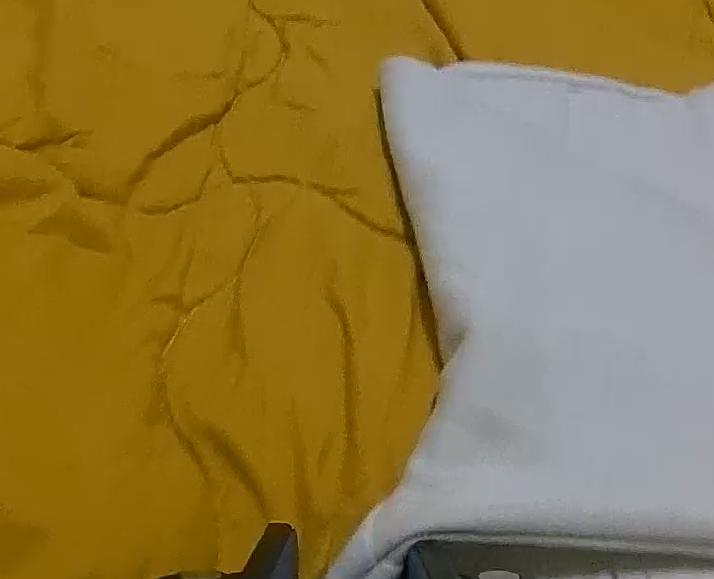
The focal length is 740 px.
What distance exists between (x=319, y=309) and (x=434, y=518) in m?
0.084

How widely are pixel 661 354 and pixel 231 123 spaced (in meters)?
0.176

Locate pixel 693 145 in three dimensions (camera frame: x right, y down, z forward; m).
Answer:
(0.161, -0.072, 0.327)

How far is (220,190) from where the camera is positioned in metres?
0.249

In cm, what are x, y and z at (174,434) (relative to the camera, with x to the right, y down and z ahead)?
(-4.4, 3.4, 17.1)

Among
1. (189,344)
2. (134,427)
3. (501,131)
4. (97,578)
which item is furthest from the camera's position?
(501,131)

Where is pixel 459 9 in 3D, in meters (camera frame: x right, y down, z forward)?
(0.056, -0.156, 0.388)

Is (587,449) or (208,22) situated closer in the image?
(587,449)

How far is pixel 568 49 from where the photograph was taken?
0.384m

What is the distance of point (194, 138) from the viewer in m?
0.268

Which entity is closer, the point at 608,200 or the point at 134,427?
the point at 134,427

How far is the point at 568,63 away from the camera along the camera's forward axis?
371 mm

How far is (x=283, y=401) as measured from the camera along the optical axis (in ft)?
0.613

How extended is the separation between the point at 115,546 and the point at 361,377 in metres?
0.082

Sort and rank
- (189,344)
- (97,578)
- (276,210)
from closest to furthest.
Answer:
(97,578) < (189,344) < (276,210)

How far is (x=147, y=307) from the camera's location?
202 mm

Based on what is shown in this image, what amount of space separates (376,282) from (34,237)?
107mm

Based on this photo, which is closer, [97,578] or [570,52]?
[97,578]

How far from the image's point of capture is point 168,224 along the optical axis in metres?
0.231

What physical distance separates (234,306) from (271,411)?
0.039 meters

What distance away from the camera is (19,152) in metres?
0.240

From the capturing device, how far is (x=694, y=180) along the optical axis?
0.304m

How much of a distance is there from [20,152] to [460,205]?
15.4 cm
